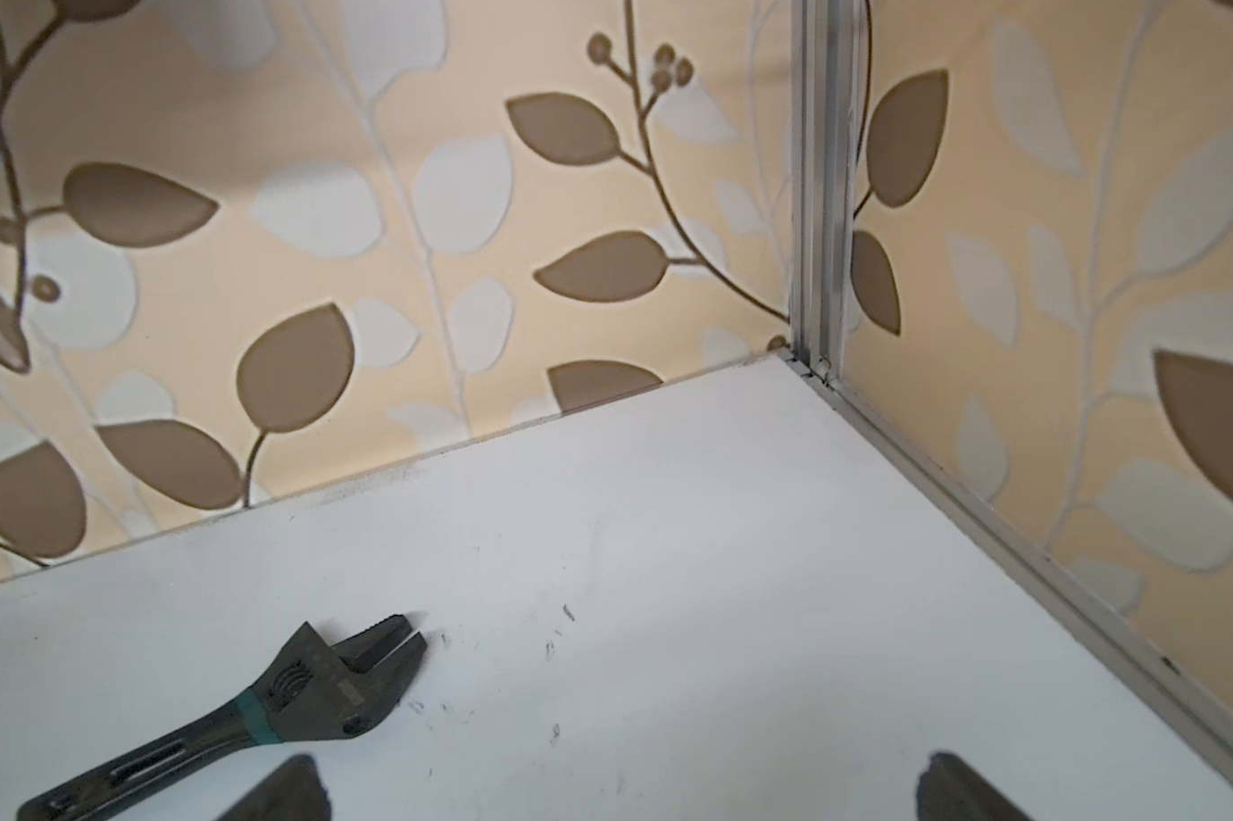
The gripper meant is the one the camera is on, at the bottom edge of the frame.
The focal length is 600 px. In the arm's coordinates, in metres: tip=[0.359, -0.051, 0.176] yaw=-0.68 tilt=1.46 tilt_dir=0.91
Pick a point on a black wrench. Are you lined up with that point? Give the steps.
Black wrench: pixel (227, 721)
Where the gripper would land if lowered straight down: below the image
Error right in the image ~ -0.225 m
Error up in the image ~ 0.134 m
Image right, in the arm's axes = (cos(yaw), sin(yaw)) = (cos(-0.68), sin(-0.68)) = (0.778, -0.629)
Image up, in the arm's axes = (-sin(yaw), cos(yaw)) = (0.629, 0.778)
Move = error right * image right + error up * image up = -0.225 * (0.778, -0.629) + 0.134 * (0.629, 0.778) = (-0.091, 0.246) m
New position = tip + move = (0.359, -0.051) + (-0.091, 0.246) = (0.268, 0.195) m
Length of the move = sqrt((-0.091)**2 + 0.246**2) = 0.262 m
Lined up (within 0.02 m)? 0.262 >= 0.02, so no
